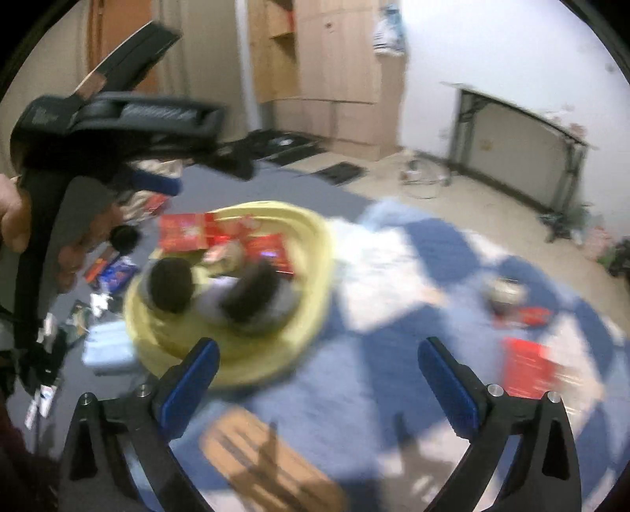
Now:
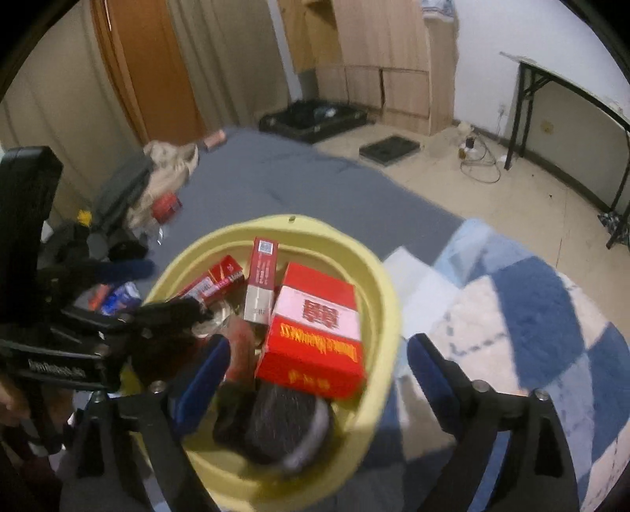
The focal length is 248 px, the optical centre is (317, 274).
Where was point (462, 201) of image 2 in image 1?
hidden
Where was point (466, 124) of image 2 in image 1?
[410, 149]
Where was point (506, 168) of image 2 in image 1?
[446, 185]
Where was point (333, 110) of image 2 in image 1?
[288, 140]
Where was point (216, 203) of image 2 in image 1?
[206, 201]
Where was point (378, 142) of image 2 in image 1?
[328, 168]
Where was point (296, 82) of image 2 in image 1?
[256, 112]
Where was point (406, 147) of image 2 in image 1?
[354, 171]
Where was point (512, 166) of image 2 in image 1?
[452, 183]
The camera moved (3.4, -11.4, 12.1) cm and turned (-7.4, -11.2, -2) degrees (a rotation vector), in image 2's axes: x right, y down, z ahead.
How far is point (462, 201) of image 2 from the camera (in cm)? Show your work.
In image 1: hidden, so can't triangulate
Depth ≈ 94.9 cm
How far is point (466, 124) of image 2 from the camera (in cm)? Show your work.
In image 1: (410, 149)
Lens distortion: too large to triangulate
Depth ≈ 132.8 cm
